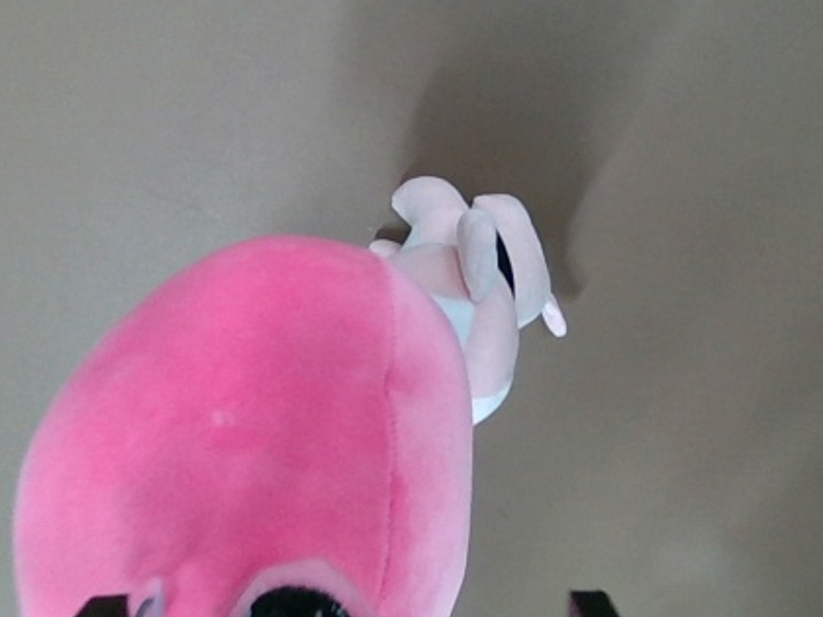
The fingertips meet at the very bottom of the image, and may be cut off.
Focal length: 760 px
The hot-pink plush toy seen at 249,463 is to the right of the end effector, true? Write 1 for yes and 0 for no.

0

How far above or below the gripper's pointing line is the hot-pink plush toy seen at 249,463 in the wrist camera image? Roughly is fine.

Up 3 centimeters

